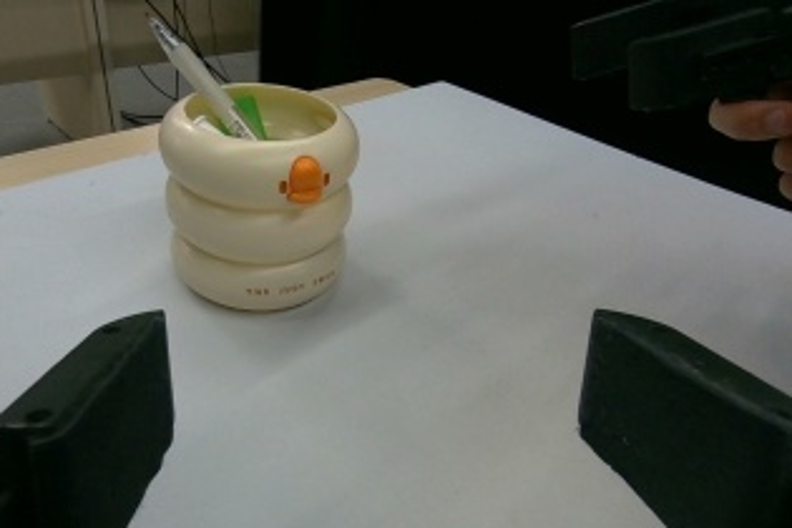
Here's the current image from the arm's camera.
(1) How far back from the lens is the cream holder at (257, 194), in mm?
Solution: 251 millimetres
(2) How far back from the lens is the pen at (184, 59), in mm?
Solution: 265 millimetres
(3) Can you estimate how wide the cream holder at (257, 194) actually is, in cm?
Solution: 9.4 centimetres
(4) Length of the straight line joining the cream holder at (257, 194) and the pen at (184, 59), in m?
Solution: 0.080 metres
